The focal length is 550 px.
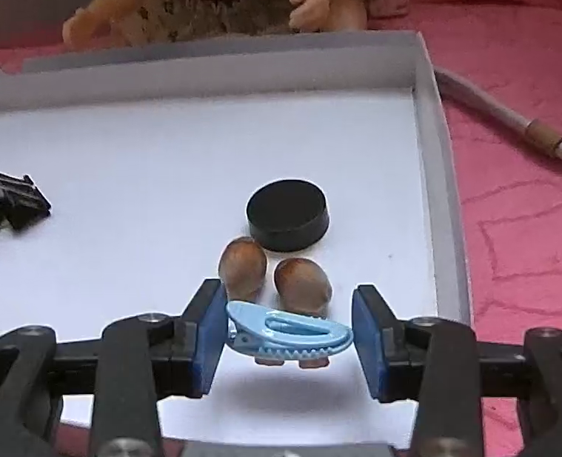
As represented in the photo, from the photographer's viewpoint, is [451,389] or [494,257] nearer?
[451,389]

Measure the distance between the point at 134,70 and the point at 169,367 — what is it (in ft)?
0.85

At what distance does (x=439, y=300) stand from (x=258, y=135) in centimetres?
13.6

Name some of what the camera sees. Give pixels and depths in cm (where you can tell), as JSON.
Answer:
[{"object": "black binder clip", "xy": [17, 197], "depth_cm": 25.2}, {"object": "cable", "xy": [539, 134]}, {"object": "light blue hair clip", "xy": [287, 333], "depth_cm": 12.4}]

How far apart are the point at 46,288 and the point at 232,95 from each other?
156mm

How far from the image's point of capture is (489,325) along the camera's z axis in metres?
0.19

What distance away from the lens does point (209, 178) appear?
26.5 centimetres

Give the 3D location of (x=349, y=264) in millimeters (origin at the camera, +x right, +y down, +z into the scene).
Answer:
(27, 14, 216)

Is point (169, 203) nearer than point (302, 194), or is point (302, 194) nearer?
point (302, 194)

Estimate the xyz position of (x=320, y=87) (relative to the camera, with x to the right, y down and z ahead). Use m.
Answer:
(0.023, -0.079, 0.306)

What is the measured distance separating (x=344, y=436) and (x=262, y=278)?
71 mm

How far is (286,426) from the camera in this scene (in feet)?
0.56

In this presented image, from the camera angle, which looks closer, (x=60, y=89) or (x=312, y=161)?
(x=312, y=161)

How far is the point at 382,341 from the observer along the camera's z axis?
0.10m

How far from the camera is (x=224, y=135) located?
0.29 m

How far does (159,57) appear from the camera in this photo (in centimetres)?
31.0

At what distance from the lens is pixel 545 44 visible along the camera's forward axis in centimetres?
32.5

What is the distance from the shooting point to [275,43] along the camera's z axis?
11.64 inches
